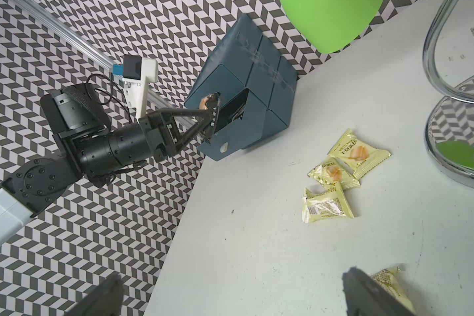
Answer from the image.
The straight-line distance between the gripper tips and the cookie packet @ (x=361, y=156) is 31.8 cm.
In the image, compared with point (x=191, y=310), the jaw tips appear higher.
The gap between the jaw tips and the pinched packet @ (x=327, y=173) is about 30.8 cm.
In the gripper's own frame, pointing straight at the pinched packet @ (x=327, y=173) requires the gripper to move down.
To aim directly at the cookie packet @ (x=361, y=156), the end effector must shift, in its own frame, down.
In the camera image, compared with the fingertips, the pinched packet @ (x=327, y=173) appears higher.
